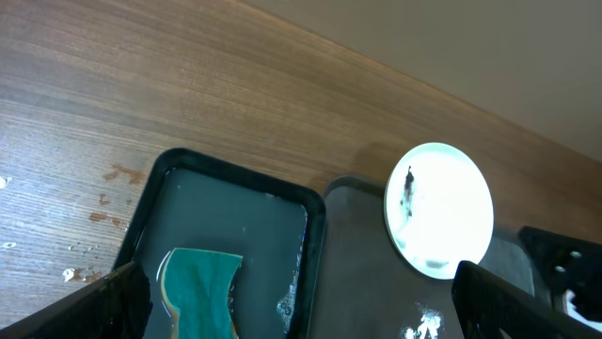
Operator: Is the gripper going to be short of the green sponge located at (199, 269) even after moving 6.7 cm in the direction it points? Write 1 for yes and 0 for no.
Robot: 1
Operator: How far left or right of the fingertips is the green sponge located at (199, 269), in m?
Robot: 0.094 m left.
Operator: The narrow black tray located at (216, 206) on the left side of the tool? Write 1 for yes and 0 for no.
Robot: 1
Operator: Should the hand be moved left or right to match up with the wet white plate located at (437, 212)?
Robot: Right.
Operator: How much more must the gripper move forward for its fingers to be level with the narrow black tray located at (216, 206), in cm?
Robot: 21.7 cm.
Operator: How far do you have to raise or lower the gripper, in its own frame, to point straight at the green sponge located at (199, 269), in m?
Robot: 0.135 m down.
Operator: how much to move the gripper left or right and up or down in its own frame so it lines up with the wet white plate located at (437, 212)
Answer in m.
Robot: 0.197 m right, then 0.176 m down.
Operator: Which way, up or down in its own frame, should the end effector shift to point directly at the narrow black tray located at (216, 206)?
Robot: Down.
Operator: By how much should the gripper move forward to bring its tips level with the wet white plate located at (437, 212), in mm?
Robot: 298 mm.
